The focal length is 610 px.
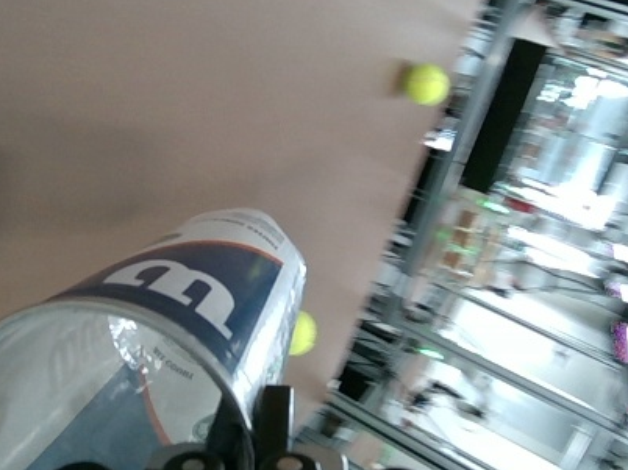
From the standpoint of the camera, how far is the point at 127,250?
1.604 ft

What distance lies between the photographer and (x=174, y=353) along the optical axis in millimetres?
197

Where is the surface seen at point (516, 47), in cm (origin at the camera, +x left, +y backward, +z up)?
(-61.4, -183.7, 57.0)

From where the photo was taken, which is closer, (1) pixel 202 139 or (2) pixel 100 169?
(2) pixel 100 169

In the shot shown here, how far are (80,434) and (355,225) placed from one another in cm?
95.4

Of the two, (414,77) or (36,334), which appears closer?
(36,334)

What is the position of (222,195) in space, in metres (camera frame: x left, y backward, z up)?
(0.091, -0.597, 0.039)

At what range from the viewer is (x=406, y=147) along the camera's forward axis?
1226 millimetres

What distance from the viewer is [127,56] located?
15.54 inches

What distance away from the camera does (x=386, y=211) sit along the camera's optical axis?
1.289m

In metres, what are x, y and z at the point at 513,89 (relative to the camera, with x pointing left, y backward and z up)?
(-0.606, -1.850, 0.444)

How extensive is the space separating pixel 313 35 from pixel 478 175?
1469 mm

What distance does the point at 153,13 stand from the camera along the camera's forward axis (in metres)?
0.398

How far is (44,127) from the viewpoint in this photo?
0.356 metres

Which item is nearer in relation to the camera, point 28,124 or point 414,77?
point 28,124

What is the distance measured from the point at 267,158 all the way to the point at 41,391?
50.7cm

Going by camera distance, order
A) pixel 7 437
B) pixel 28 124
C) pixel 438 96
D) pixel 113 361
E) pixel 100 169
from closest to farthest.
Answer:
pixel 7 437 → pixel 113 361 → pixel 28 124 → pixel 100 169 → pixel 438 96

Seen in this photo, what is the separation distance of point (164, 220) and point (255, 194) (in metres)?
0.159

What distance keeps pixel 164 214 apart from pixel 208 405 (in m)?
0.350

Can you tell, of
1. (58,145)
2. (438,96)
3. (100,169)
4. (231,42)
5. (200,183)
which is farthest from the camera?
(438,96)

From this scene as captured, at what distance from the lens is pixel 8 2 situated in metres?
0.298

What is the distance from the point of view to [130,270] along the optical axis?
0.505ft

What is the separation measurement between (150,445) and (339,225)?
852 millimetres
